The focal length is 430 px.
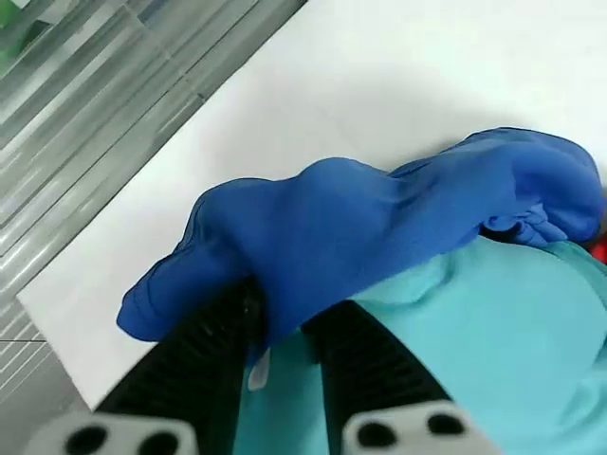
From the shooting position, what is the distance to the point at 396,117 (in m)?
0.33

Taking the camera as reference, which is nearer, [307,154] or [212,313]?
[212,313]

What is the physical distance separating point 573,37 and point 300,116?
0.683 feet

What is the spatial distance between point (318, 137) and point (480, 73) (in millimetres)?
130

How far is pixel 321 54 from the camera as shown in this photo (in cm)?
36.3

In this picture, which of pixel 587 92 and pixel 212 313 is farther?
pixel 587 92

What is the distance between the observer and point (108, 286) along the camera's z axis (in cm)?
36.6

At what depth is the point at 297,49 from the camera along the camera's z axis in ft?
1.22

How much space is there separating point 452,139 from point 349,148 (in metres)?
0.08

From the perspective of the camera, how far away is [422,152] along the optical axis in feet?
1.05

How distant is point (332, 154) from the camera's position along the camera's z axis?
13.30 inches

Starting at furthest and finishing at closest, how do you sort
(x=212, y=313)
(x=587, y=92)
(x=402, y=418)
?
(x=587, y=92), (x=212, y=313), (x=402, y=418)

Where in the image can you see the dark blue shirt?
[379, 219]

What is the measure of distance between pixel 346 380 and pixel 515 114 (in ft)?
0.93

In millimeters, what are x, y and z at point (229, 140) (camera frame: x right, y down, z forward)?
(-64, -73, 367)

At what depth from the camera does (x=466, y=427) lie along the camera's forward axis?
7.6 cm

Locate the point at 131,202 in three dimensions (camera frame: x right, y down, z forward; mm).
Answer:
(-153, -21, 381)

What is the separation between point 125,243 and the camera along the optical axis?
37.1 centimetres
